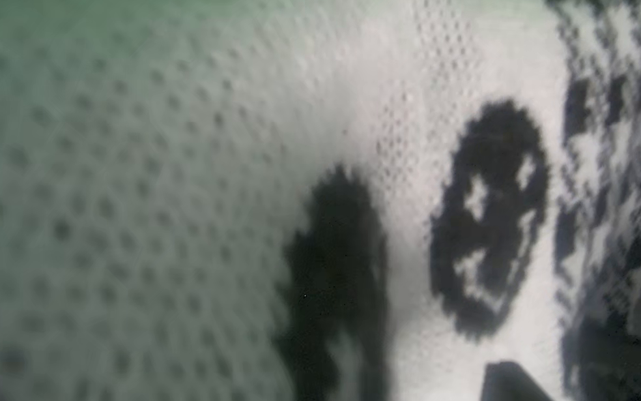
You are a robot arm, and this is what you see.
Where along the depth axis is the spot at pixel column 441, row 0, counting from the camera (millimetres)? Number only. 96
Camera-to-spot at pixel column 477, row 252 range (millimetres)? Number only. 121
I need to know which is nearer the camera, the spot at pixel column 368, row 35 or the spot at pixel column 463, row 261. spot at pixel column 368, row 35
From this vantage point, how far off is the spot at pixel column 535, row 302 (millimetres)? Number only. 146
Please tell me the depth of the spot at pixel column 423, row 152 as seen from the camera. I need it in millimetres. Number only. 102
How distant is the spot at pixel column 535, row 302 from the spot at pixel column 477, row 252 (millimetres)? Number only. 41
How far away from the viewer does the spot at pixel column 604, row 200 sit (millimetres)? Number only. 163
